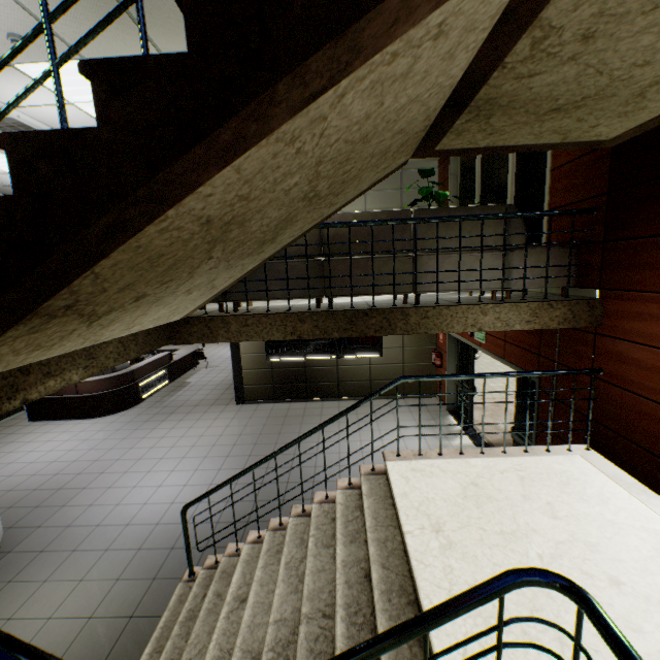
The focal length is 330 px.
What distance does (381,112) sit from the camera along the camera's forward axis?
165 centimetres

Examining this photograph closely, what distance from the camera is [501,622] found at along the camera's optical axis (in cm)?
133

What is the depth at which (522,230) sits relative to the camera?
379 centimetres

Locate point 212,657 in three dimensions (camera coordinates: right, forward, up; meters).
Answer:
(-1.01, 2.85, -2.83)

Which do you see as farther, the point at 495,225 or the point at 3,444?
the point at 3,444

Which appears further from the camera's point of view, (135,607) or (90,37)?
(135,607)

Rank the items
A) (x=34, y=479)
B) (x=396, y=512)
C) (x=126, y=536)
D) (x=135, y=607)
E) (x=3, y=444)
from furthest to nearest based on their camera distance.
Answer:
(x=3, y=444) > (x=34, y=479) > (x=126, y=536) > (x=135, y=607) > (x=396, y=512)

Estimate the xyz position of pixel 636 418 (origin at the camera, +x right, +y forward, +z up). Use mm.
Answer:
(3012, 3240, -866)

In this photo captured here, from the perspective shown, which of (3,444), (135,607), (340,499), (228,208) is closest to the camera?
(228,208)

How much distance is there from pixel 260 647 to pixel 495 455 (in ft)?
9.74

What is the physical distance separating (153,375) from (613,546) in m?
12.4

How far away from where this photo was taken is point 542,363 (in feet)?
15.5

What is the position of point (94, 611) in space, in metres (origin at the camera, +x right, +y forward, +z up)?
(-2.88, 4.03, -3.43)

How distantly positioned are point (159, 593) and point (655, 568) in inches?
202

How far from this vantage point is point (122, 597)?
4.18m

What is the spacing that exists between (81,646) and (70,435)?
21.7ft

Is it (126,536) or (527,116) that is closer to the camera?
(527,116)

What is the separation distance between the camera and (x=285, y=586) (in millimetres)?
3096

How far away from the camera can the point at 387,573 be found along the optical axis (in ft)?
8.50

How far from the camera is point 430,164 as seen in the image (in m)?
9.03

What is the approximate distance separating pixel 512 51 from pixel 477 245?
89.1 inches

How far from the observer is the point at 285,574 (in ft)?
10.5

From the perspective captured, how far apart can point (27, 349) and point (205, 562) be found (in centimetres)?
389
